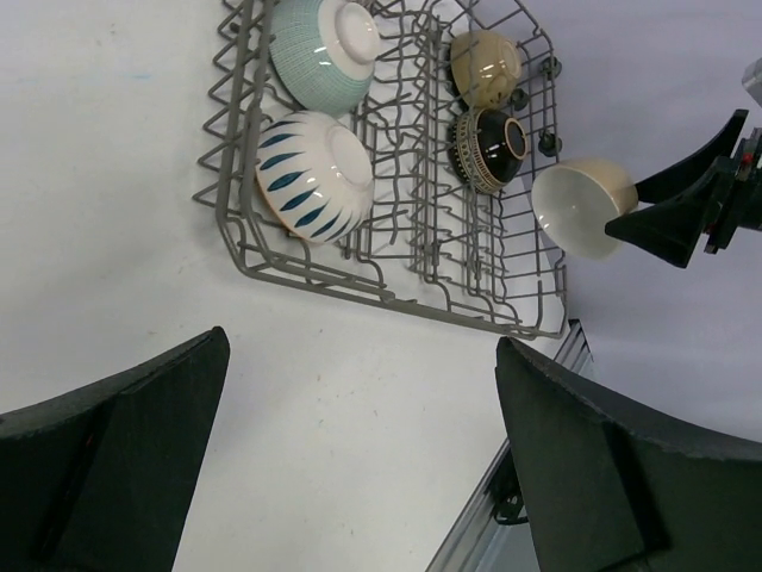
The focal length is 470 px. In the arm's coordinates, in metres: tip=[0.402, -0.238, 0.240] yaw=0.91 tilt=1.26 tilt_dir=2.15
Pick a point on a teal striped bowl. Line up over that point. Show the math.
Teal striped bowl: at (312, 49)
Going straight down, the gripper lands at: (130, 371)
Offset right in the picture ≈ 0.088 m
Offset up in the picture ≈ 0.267 m
Picture right, in the arm's axes = (cos(yaw), sin(yaw)) = (cos(0.91), sin(0.91)) = (0.614, 0.790)
Picture up, in the arm's axes = (-sin(yaw), cos(yaw)) = (-0.790, 0.614)
Move = offset right × picture right + offset up × picture up = 0.088 × (0.614, 0.790) + 0.267 × (-0.790, 0.614) = (-0.157, 0.233) m
Target = tip + move = (0.402, -0.238) + (-0.157, 0.233) = (0.245, -0.005) m
Length of the move = √((-0.157)² + 0.233²) = 0.281 m
Lined up before moving (within 0.02 m)? 0.281 ≥ 0.02, so no
